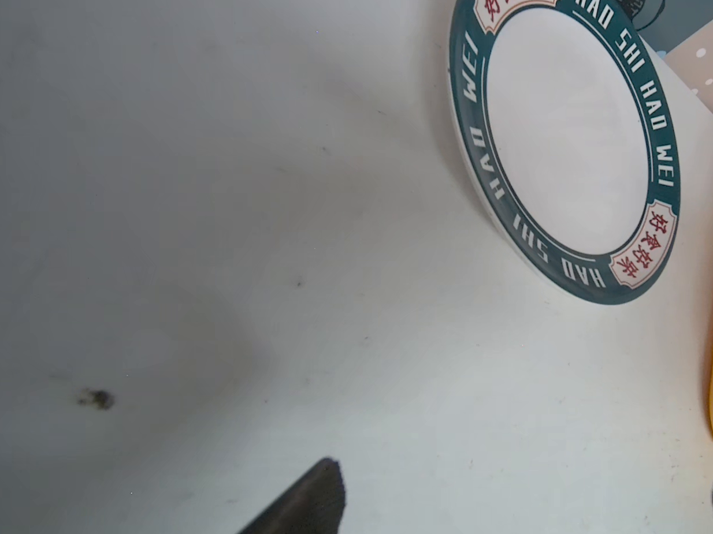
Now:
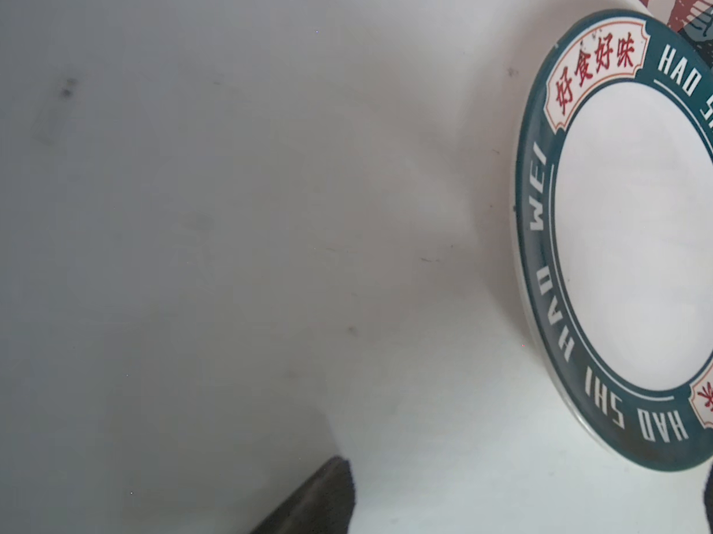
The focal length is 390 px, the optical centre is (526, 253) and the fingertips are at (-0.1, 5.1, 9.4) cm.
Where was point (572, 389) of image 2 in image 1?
[503, 221]
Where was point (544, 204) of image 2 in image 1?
[477, 83]
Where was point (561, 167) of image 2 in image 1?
[492, 61]
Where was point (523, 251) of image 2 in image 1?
[457, 105]
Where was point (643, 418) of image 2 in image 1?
[567, 265]
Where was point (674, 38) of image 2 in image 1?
out of view
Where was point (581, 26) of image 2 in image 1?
out of view
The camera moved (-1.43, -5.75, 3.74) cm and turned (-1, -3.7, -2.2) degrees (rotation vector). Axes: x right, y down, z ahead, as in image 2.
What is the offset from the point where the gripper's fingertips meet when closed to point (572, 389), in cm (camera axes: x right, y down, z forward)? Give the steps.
Match in image 1: (503, 221)
Lens distortion: small
Corrected for the turn = (503, 221) rotated by (1, 3.7, 2.2) degrees = (530, 214)
Parallax in y = 214 - 389 = -175 px
Pixels from centre = 214 - 253 = -39 px
Depth = (focal length * move down - pixels from centre * move ahead) / parallax = (390 * (-5.75) - (-39) * 3.74) / (-175) = (-2242.5 - (-145.86)) / (-175) = -2096.64 / (-175) = 12.0 cm
Right of the camera ~ 1.4 cm
Down from the camera ~ 3.9 cm
Offset = (right, down, depth) - fingertips = (1.4, 3.9, 12.0) - (-0.1, 5.1, 9.4) = (1.5, -1.2, 2.6) cm
Between the fingers? no
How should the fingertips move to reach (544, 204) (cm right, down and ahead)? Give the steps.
Match in image 1: (477, 83)
Lens distortion: small, but non-square pixels can throw off triangulation
Depth by eye ~ 13.4 cm
Right of the camera = (x - centre x) * depth / focal length = (544 - 526) * 13.4 / 390 = 0.6 cm
Down from the camera = (y - centre y) * depth / focal length = (204 - 253) * 13.4 / 390 = -1.7 cm
Offset = (right, down, depth) - fingertips = (0.6, -1.7, 13.4) - (-0.1, 5.1, 9.4) = (0.7, -6.8, 4.0) cm
Between the fingers? no
